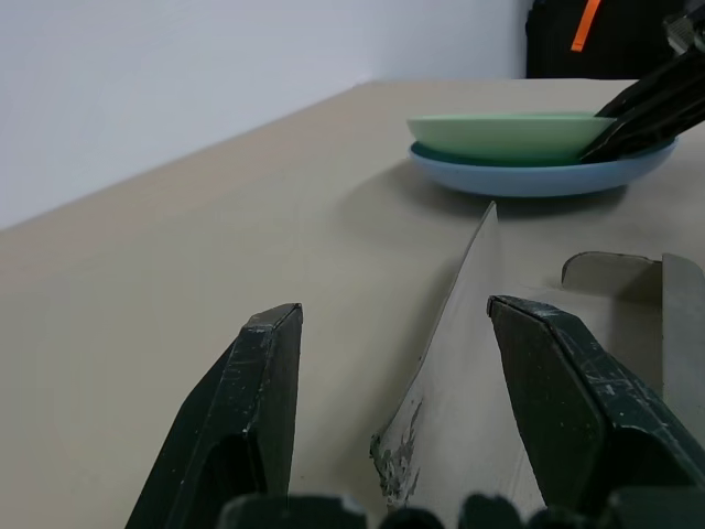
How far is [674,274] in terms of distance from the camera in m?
0.190

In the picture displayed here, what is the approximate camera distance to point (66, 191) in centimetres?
52.5

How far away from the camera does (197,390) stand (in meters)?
0.067

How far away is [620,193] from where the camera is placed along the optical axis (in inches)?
12.42

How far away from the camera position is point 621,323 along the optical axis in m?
0.207

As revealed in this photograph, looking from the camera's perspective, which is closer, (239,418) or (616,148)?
(239,418)

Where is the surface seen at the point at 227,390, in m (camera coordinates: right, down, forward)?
(-0.019, 0.019, 0.066)

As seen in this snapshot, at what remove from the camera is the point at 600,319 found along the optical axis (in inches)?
8.34

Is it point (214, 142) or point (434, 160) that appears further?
point (214, 142)

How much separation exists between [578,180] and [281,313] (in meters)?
0.253

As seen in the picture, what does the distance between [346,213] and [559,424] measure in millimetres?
309

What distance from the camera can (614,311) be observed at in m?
0.215

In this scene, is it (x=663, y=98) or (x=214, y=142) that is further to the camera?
(x=214, y=142)

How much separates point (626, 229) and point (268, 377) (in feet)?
0.931

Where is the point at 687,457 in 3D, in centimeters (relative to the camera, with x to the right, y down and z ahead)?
(4.4, 2.5, 5.6)

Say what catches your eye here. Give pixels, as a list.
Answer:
- case [462,331]

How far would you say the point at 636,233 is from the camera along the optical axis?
27.2 centimetres

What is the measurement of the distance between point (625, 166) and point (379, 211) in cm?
17.6
